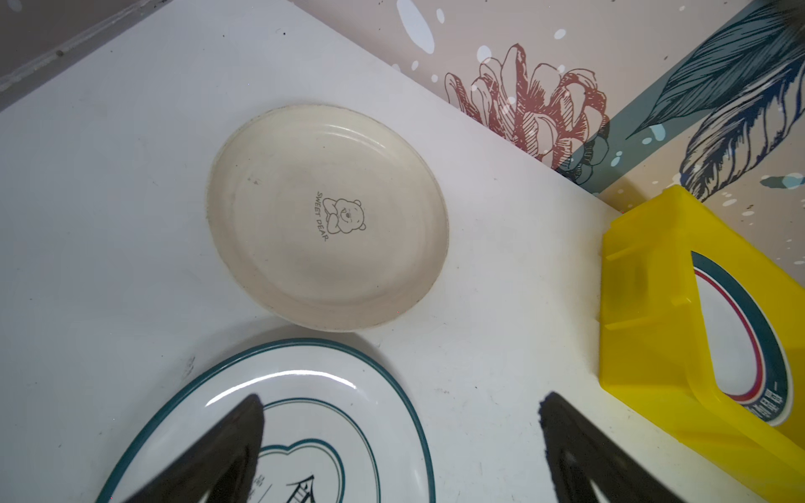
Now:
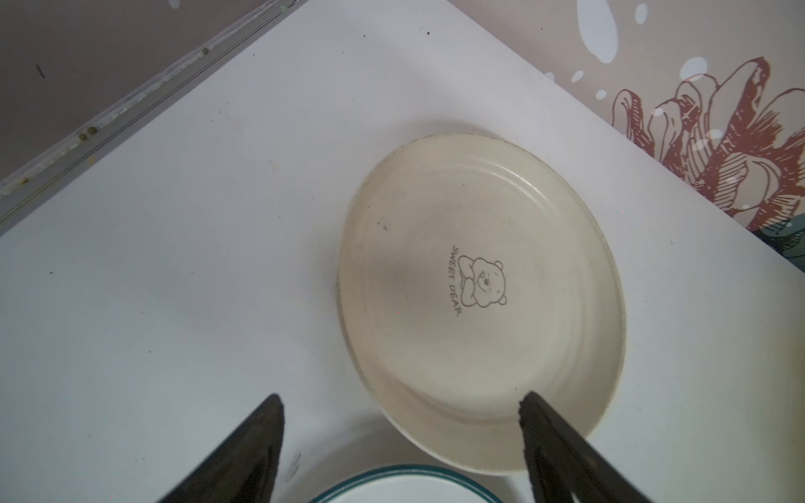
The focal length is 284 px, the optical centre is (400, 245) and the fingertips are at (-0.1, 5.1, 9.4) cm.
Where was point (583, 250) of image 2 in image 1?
[423, 186]
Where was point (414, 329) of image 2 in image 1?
[288, 254]
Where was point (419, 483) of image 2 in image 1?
[299, 355]
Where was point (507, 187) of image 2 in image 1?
[360, 147]
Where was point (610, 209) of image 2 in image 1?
[444, 159]
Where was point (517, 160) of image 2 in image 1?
[364, 125]
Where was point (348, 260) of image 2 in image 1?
[220, 206]
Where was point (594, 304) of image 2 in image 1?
[431, 220]
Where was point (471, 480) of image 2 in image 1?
[340, 342]
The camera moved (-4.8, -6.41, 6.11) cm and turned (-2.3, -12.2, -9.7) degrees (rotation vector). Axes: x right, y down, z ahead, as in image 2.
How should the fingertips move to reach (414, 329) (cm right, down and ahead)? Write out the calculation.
In image 1: (288, 254)
Lens distortion: small
With the camera's turn undone = (288, 254) rotated by (2.3, 12.2, 9.7) degrees = (354, 229)
Shift in y = 229 - 329 = -100 px
Pixels from centre = 229 - 245 = -16 px
Depth = (focal length · move down - pixels from centre · move ahead) / shift = (284 · (-6.41) - (-16) · 6.11) / (-100) = (-1820.44 - (-97.76)) / (-100) = -1722.68 / (-100) = 17.2 cm
Right of the camera ≈ 0.8 cm
Down from the camera ≈ 4.8 cm
Offset = (right, down, depth) - fingertips = (0.8, 4.8, 17.2) - (-0.1, 5.1, 9.4) = (0.9, -0.3, 7.8) cm
Would closing now pinch that exact spot? no
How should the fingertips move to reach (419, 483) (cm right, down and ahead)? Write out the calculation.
In image 1: (299, 355)
Lens distortion: small
With the camera's turn undone = (299, 355) rotated by (2.3, 12.2, 9.7) degrees = (349, 324)
Shift in y = 324 - 483 = -159 px
Pixels from centre = 324 - 245 = 79 px
Depth = (focal length · move down - pixels from centre · move ahead) / shift = (284 · (-6.41) - 79 · 6.11) / (-159) = (-1820.44 - 482.69) / (-159) = -2303.13 / (-159) = 14.5 cm
Right of the camera ≈ 1.0 cm
Down from the camera ≈ 11.4 cm
Offset = (right, down, depth) - fingertips = (1.0, 11.4, 14.5) - (-0.1, 5.1, 9.4) = (1.1, 6.3, 5.1) cm
Would closing now pinch that exact spot? no
